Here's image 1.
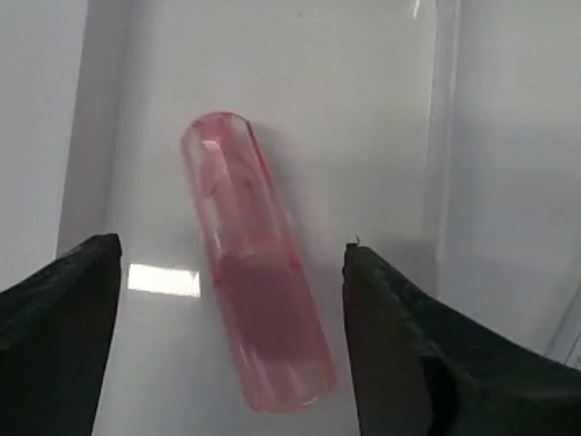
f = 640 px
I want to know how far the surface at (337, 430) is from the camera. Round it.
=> 19 cm from the camera.
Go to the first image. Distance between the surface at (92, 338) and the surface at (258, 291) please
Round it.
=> Roughly 7 cm in a straight line.
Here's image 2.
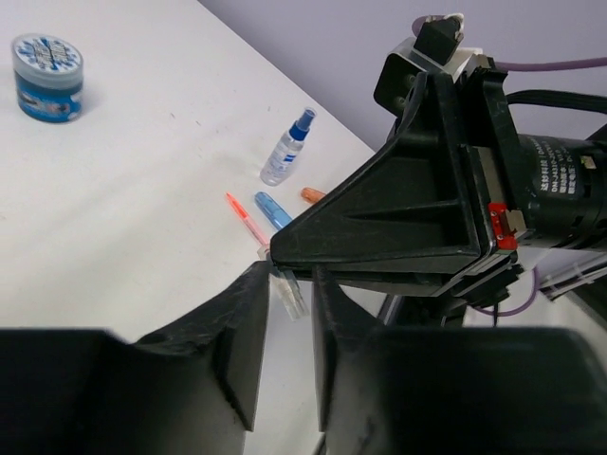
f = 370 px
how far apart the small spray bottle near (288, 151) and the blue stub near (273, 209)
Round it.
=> Approximately 8 cm.
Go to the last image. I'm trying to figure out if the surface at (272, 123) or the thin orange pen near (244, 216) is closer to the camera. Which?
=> The thin orange pen near (244, 216), I think.
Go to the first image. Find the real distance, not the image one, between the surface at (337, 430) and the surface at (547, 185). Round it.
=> Close to 9 cm.
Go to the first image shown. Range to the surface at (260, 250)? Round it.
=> The depth is 19 cm.
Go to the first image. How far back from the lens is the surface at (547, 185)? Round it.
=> Looks like 19 cm.
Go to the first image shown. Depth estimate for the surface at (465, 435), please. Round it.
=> Looks like 6 cm.
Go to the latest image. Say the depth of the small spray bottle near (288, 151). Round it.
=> It's 49 cm away.
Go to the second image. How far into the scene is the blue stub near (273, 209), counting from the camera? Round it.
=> It's 50 cm away.
